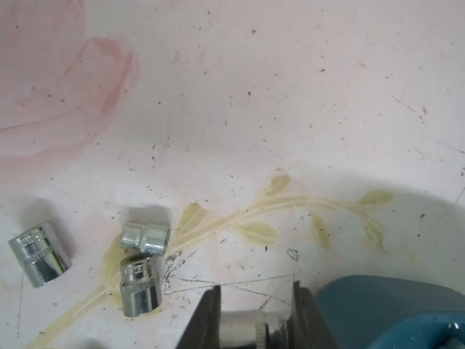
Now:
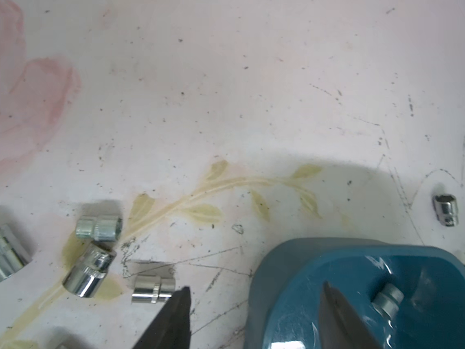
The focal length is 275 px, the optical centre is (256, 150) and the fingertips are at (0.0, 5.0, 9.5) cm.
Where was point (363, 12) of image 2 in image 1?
[464, 17]
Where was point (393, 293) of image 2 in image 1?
out of view
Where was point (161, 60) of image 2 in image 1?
[230, 52]
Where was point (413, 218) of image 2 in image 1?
out of view
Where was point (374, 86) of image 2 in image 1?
[464, 106]
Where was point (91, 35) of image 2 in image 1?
[157, 16]
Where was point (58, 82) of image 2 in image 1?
[116, 67]
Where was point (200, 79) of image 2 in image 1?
[270, 79]
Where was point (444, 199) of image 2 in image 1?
out of view
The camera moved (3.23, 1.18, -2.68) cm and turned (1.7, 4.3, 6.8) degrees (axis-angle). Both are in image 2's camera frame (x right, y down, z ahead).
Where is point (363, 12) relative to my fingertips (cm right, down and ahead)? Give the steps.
Same point in image 1: (464, 17)
Lens distortion: small
Corrected for the turn = (464, 17) rotated by (-1.7, -4.3, -6.8) degrees = (415, 12)
Parallax in x = 415 - 363 = 52 px
Pixels from centre = 415 - 256 = 159 px
Depth = (focal length * move right - pixels from centre * move ahead) / parallax = (275 * 3.23 - 159 * (-2.68)) / 52 = (888.25 - (-426.12)) / 52 = 1314.37 / 52 = 25.3 cm
Right of the camera ≈ 9.9 cm
Down from the camera ≈ -11.9 cm
From the fingertips = (right, down, depth) - fingertips = (9.9, -11.9, 25.3) - (0.0, 5.0, 9.5) = (9.9, -16.9, 15.8) cm
Between the fingers? no
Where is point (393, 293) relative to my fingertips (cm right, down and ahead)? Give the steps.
Same point in image 1: out of view, so can't triangulate
Depth by eye ≈ 23.5 cm
Right of the camera ≈ 11.8 cm
Down from the camera ≈ 11.4 cm
From the fingertips = (right, down, depth) - fingertips = (11.8, 11.4, 23.5) - (0.0, 5.0, 9.5) = (11.8, 6.4, 14.0) cm
Between the fingers? no
